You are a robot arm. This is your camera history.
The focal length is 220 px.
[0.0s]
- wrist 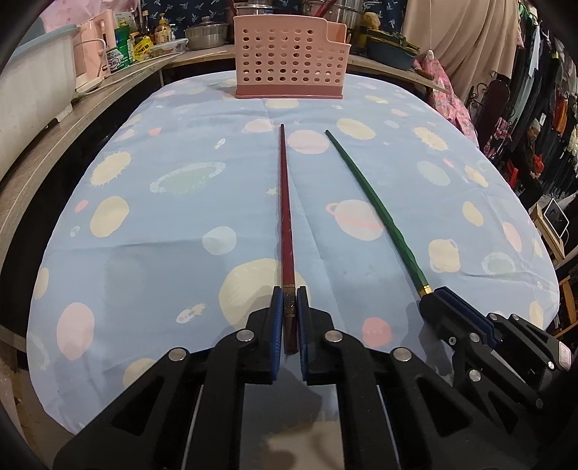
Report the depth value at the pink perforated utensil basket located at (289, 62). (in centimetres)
The depth is 26.6cm.

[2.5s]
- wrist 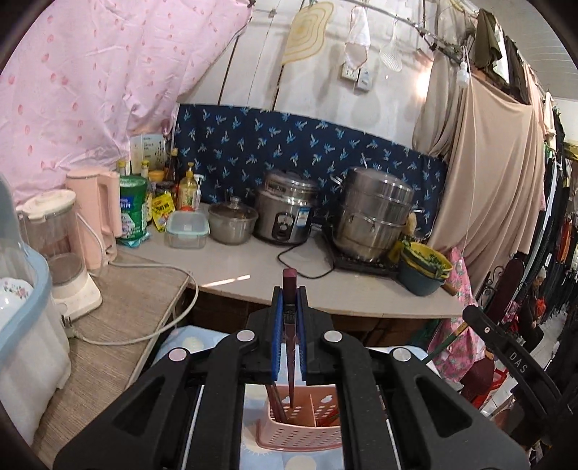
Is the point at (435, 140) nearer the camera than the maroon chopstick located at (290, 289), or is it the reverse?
Should be the maroon chopstick located at (290, 289).

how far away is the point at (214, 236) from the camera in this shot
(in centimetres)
77.7cm, roughly.

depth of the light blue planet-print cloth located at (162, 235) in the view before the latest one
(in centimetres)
14.8cm or so.

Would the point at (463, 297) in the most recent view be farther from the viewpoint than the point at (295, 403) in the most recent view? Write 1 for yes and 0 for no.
1

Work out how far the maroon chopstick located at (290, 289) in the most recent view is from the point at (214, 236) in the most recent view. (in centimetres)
Approximately 71.4cm.

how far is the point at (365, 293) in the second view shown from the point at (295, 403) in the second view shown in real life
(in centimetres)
Just about 50.3cm.

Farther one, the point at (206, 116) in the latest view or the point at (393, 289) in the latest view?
The point at (206, 116) in the latest view is more distant.

